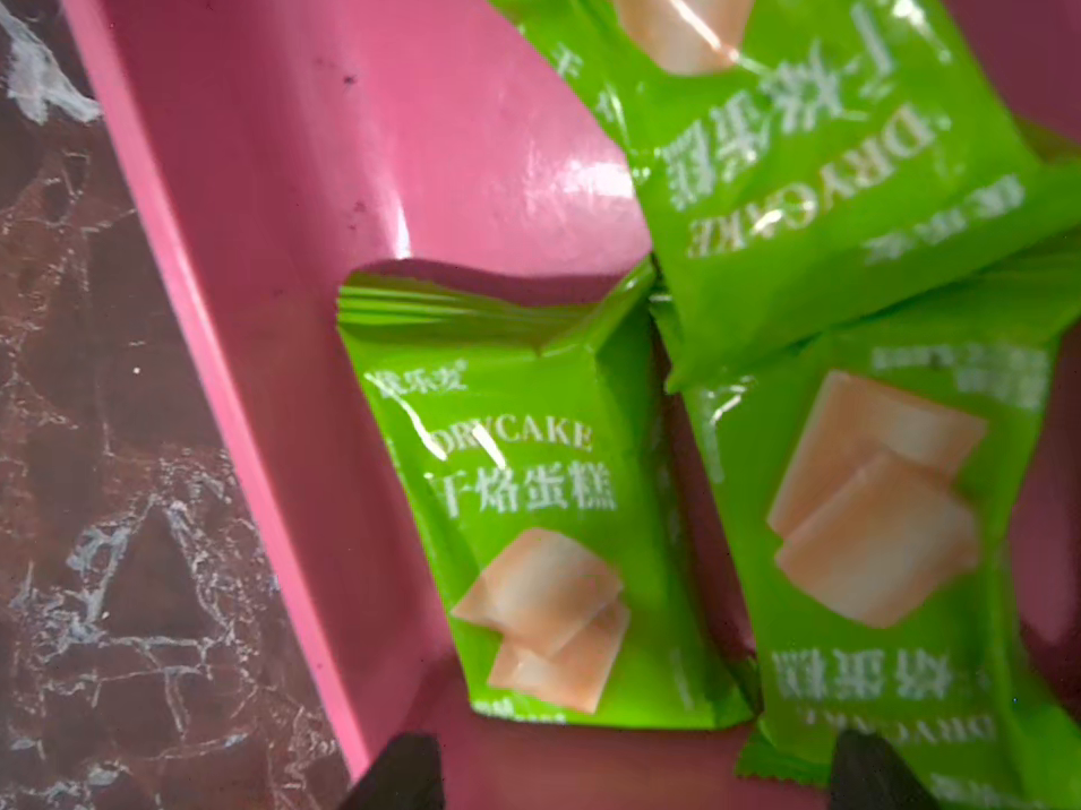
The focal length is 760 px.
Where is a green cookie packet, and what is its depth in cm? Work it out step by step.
Location: (509, 397)
Opposite edges: (495, 299), (591, 723)
Apparent span = sqrt((591 - 495)^2 + (723 - 299)^2) = 435 px
Actual span: about 6.7 cm
Distance from the camera = focal length * actual span / apparent span = 760 * 6.7 / 435 = 11.7 cm
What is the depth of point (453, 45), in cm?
11.0
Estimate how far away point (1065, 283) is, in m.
0.084
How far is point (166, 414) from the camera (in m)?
0.219
